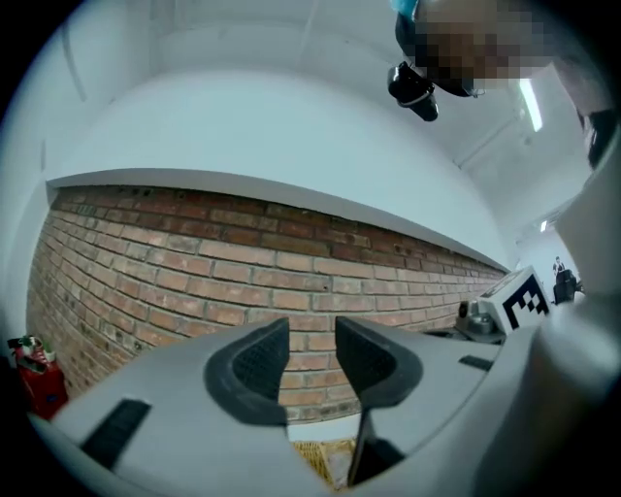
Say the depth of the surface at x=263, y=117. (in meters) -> about 0.420 meters
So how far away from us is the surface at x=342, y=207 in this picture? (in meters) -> about 0.447 meters
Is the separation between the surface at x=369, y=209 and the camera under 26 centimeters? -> no
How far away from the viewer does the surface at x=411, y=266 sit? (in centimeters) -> about 58.7 centimeters
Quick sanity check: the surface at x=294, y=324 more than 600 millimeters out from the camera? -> no
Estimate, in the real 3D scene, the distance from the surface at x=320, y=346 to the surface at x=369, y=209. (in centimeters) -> about 44.5 centimeters
